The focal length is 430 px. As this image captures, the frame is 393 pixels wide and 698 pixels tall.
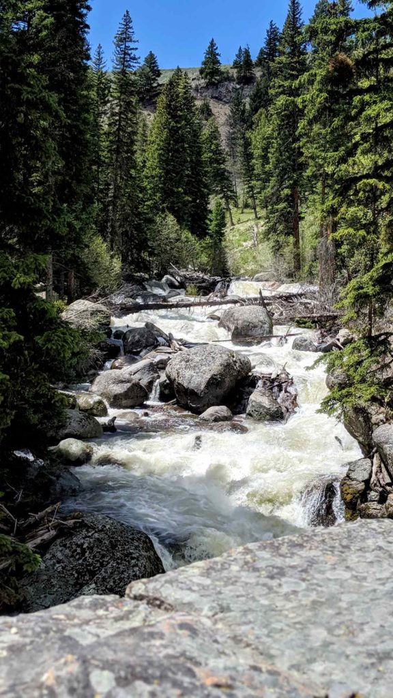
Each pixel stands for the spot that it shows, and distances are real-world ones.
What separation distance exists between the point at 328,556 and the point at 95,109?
33.7m

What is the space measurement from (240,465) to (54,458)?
4846mm

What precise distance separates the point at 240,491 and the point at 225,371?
582cm

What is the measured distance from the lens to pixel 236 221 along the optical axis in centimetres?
6894

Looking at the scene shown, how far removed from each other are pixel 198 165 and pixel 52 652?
54.9 m

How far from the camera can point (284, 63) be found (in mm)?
29953

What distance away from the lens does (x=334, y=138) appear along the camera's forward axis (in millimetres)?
16469

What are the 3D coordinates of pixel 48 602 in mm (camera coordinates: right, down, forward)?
(-1785, 3071, 5156)

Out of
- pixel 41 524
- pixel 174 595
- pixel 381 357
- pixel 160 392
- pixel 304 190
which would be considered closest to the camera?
pixel 174 595

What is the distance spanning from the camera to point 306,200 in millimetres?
39625

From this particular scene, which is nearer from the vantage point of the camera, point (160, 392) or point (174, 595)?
point (174, 595)

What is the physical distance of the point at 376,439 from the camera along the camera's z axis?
25.4 ft

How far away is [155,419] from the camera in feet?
45.0

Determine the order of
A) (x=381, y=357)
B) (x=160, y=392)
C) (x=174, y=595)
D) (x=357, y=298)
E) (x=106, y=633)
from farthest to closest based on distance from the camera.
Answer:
(x=160, y=392) > (x=381, y=357) > (x=357, y=298) > (x=174, y=595) > (x=106, y=633)

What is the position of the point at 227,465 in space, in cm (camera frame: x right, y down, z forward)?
(74, 280, 1021)

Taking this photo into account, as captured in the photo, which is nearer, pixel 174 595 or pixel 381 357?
pixel 174 595

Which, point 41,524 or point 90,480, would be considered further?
point 90,480

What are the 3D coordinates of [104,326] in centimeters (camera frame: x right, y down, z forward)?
(-461, -110, 2127)

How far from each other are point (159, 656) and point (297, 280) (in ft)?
100

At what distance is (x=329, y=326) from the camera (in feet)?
63.3

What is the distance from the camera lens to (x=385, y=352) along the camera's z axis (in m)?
7.63

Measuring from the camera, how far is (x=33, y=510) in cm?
711

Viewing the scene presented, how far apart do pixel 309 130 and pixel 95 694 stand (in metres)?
25.5
